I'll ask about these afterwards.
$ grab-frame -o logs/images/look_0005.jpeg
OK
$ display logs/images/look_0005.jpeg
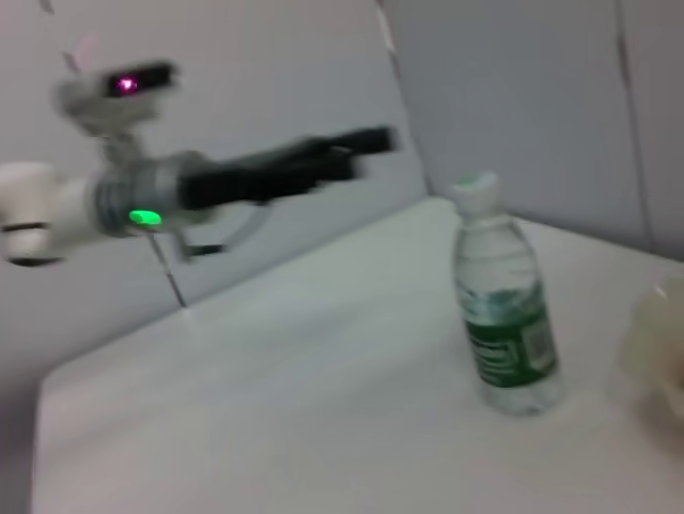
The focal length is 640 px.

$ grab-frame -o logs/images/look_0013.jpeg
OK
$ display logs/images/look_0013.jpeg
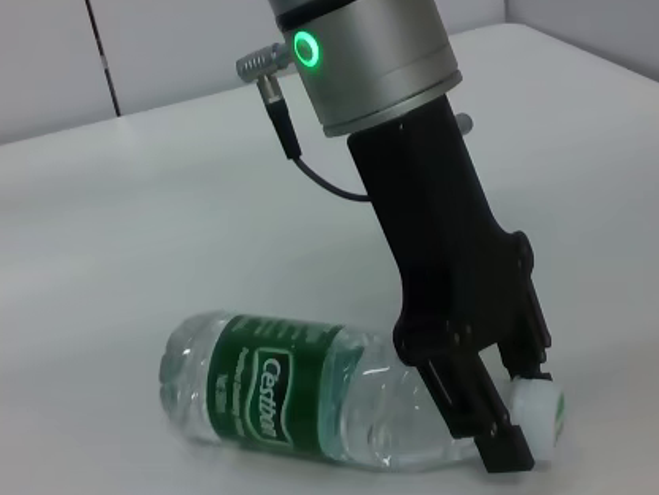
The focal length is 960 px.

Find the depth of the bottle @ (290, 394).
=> 0.409 m
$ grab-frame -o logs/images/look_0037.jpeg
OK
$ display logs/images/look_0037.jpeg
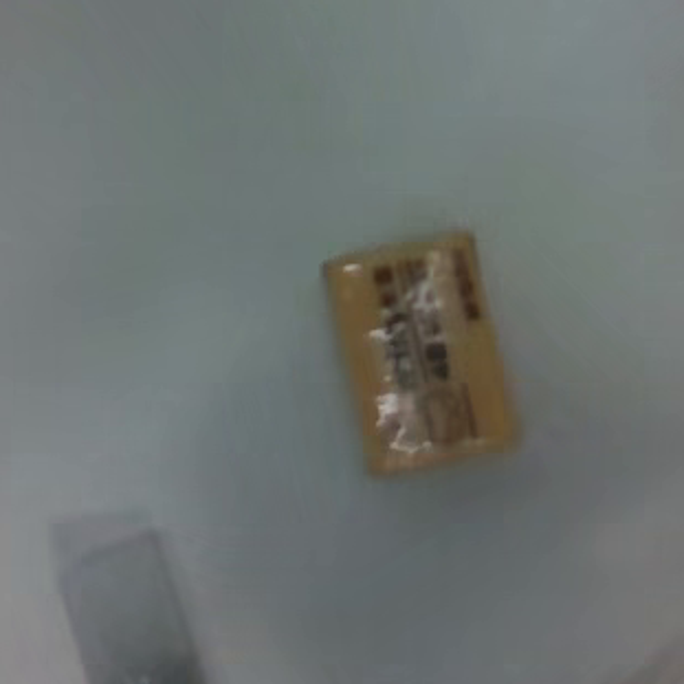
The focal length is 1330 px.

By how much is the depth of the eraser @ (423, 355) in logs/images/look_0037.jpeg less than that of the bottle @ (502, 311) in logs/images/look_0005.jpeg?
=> 0.246 m
